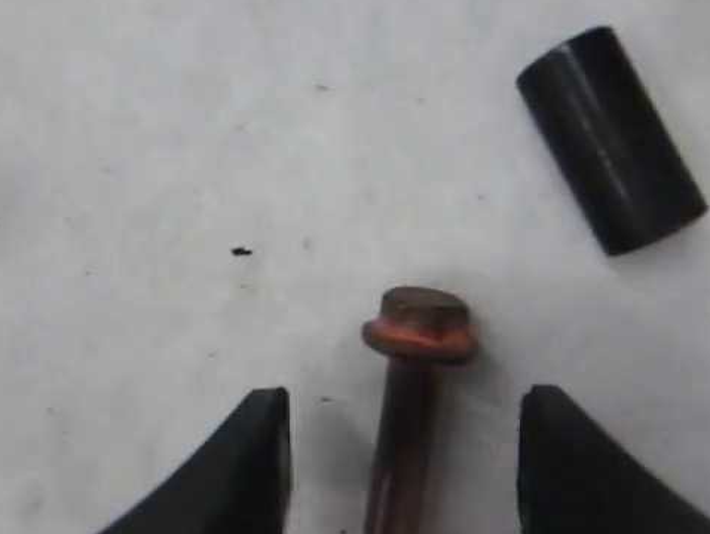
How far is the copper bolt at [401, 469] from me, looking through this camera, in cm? I'd estimate 12.9 centimetres.
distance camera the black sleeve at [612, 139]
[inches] Estimated at 4.5 inches.
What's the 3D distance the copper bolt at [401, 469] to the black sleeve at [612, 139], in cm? 6.7 centimetres or so.
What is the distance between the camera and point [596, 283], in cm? 13.2 centimetres or so.
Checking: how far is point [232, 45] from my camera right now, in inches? About 5.6 inches from the camera.
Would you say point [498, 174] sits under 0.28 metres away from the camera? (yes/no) Yes
